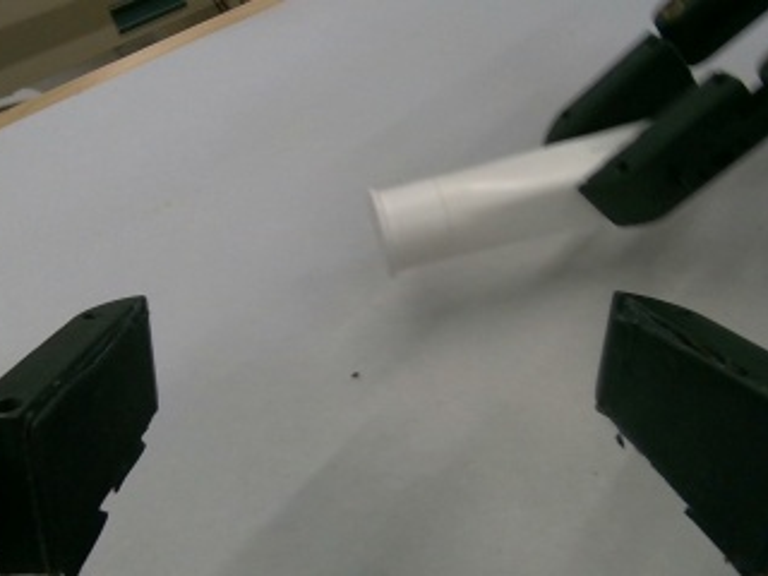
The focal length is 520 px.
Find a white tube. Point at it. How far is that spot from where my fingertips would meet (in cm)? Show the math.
Where the fingertips would meet: pixel (364, 322), depth ≈ 11.4 cm
White tube: pixel (507, 200), depth ≈ 14.2 cm
Ahead = object depth - fingertip depth = 14.2 - 11.4 = 2.8 cm
Right of the fingertips ≈ 4.2 cm
Down from the fingertips ≈ -3.1 cm
Distance = √(ahead² + right² + down²) = √(2.8² + 4.2² + (-3.1)²) = 5.9 cm
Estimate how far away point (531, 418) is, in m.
0.14
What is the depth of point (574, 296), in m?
0.17
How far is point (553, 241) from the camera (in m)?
0.19
